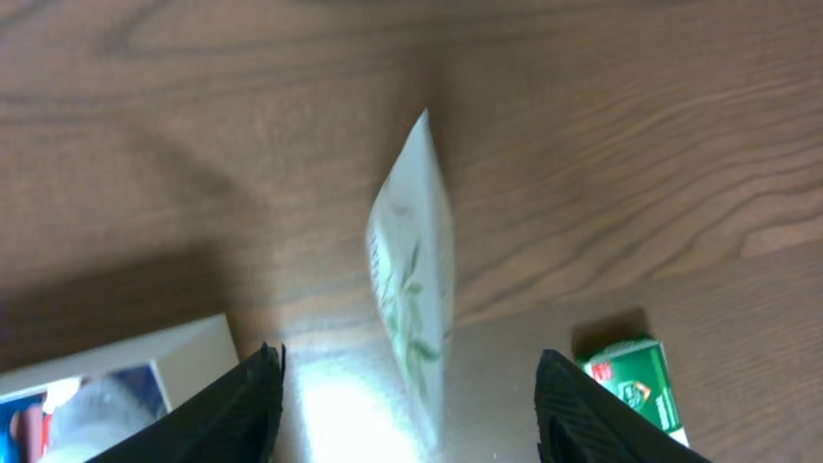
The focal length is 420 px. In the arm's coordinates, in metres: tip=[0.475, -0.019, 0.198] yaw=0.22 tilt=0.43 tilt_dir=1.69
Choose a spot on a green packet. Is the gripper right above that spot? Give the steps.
Green packet: at (626, 367)
Where the gripper would land: (396, 278)
Gap right in the image ≈ 0.156 m
Gap up in the image ≈ -0.057 m
Image right, in the arm's axes = (cos(yaw), sin(yaw)) = (cos(0.22), sin(0.22)) = (0.976, 0.218)
Image up, in the arm's axes = (-sin(yaw), cos(yaw)) = (-0.218, 0.976)
Move = gap right * image right + gap up * image up = 0.156 * (0.976, 0.218) + (-0.057) * (-0.218, 0.976) = (0.165, -0.022) m
New position = tip + move = (0.475, -0.019) + (0.165, -0.022) = (0.640, -0.041) m
Length of the move = sqrt(0.165^2 + (-0.022)^2) = 0.166 m
Lined up (within 0.02 m)? 0.166 >= 0.02, so no
